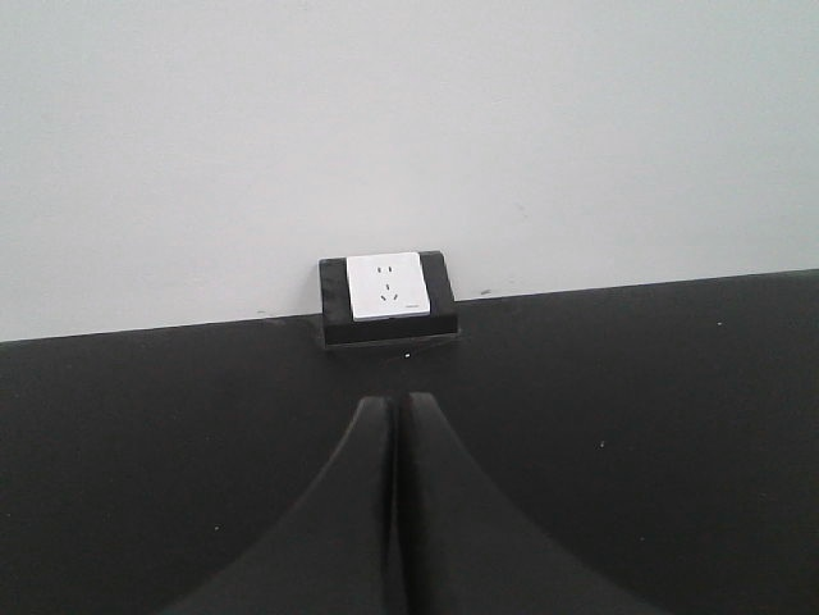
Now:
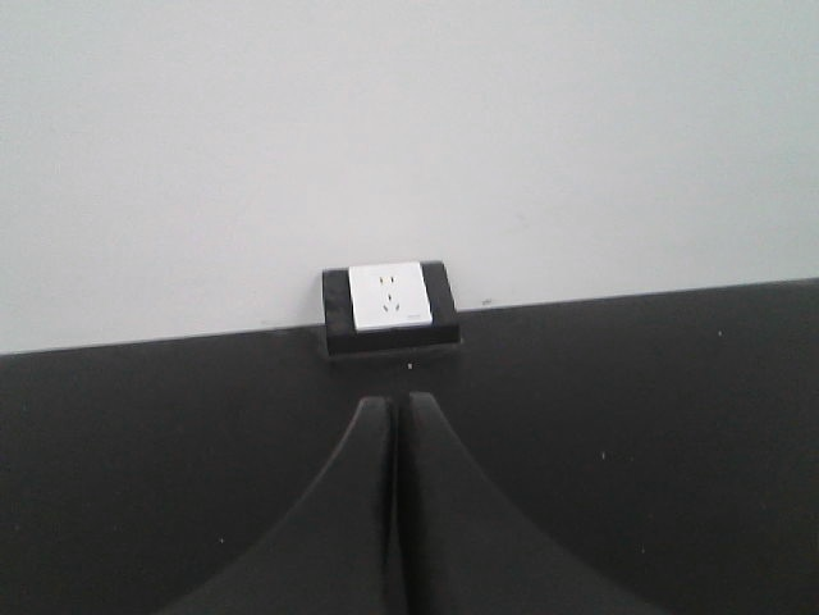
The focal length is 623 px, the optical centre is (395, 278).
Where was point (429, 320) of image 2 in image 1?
[427, 310]
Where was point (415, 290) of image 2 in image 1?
[413, 280]
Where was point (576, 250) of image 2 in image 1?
[576, 240]
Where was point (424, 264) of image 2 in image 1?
[422, 254]
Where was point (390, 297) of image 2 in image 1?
[388, 287]
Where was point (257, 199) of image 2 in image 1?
[254, 186]
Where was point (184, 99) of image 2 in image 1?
[179, 84]
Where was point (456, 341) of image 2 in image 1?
[454, 331]
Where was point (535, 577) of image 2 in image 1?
on the gripper
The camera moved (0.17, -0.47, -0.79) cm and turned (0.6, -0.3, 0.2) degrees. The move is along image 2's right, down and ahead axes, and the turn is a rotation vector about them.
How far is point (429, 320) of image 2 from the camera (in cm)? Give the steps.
In image 1: (427, 310)
Lens distortion: small
With the camera's turn undone = (427, 310) rotated by (-0.6, 0.3, -0.2) degrees = (430, 316)
Shift in y = 316 - 320 = -4 px, too small to triangulate
Depth by eye ≈ 68.3 cm
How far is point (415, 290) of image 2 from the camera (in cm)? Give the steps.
In image 1: (413, 280)
Lens distortion: small
With the camera's turn undone = (413, 280) rotated by (-0.6, 0.3, -0.2) degrees = (416, 286)
Shift in y = 286 - 290 = -4 px, too small to triangulate
Depth by eye ≈ 70.7 cm
